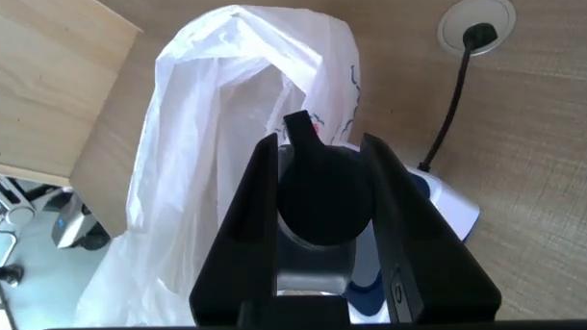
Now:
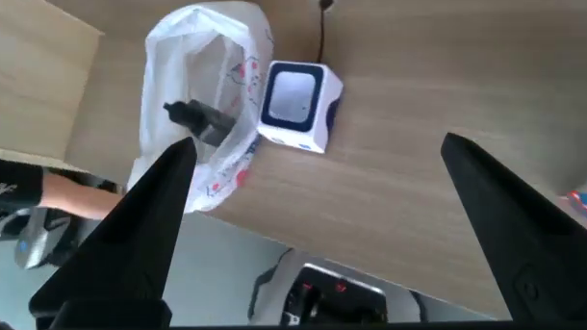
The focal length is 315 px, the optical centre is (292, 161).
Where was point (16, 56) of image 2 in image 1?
[24, 48]
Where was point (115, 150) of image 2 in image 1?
[117, 190]
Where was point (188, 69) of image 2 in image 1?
[219, 109]
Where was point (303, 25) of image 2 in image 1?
[425, 71]
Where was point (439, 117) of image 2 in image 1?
out of view
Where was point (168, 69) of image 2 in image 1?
[186, 109]
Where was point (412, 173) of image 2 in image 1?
out of view
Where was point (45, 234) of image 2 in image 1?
[81, 217]
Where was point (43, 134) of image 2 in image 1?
[48, 146]
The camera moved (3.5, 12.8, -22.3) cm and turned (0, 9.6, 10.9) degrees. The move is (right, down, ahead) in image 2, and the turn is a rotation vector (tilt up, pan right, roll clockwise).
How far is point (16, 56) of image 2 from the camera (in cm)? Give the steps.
Match in image 1: (24, 48)
Lens distortion: small
Without the rotation = (24, 48) rotated by (0, -9.6, -10.9) degrees = (-105, 95)
Shift in x = -105 - 16 = -121 px
Pixels from centre = -105 - 292 = -397 px
Depth = (focal length * move right - pixels from centre * move ahead) / shift = (315 * 3.5 - (-397) * (-22.3)) / (-121) = (1102.5 - 8853.1) / (-121) = -7750.6 / (-121) = 64.1 cm
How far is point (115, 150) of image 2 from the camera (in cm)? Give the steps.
Match in image 1: (117, 190)
Lens distortion: small
Without the rotation = (117, 190) rotated by (0, -9.6, -10.9) degrees = (51, 235)
Shift in y = 235 - 150 = 85 px
Pixels from centre = 235 - 161 = 74 px
Depth = (focal length * move down - pixels from centre * move ahead) / shift = (315 * 12.8 - 74 * (-22.3)) / 85 = (4032 - (-1650.2)) / 85 = 5682.2 / 85 = 66.8 cm
